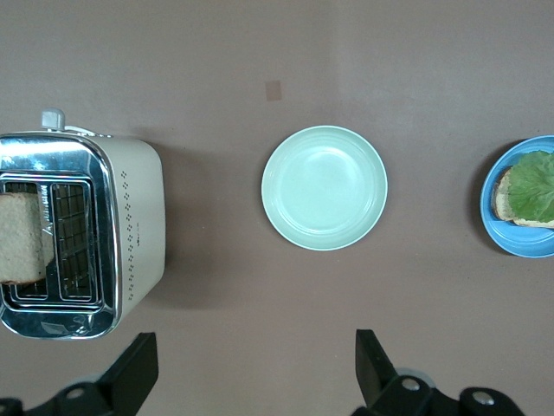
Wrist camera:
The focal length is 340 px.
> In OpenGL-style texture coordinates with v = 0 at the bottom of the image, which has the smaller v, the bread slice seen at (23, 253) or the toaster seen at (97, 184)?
The bread slice.
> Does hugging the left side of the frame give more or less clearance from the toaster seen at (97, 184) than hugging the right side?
Less.
